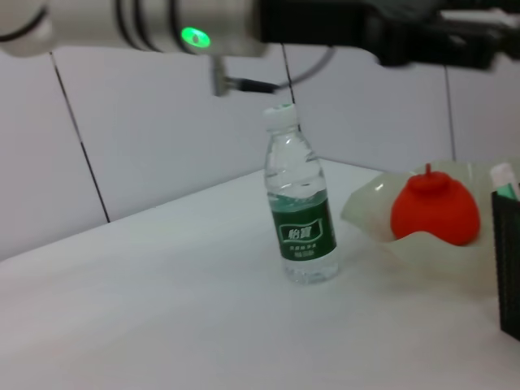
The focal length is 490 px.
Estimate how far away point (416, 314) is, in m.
0.415
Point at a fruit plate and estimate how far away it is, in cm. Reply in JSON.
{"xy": [366, 207], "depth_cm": 54.8}
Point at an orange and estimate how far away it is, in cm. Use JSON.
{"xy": [434, 207], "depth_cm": 49.3}
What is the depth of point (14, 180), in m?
0.799
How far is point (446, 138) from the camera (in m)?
0.659
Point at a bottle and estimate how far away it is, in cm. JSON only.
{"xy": [301, 214], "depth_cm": 47.7}
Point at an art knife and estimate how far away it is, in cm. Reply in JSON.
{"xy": [504, 177], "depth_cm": 33.7}
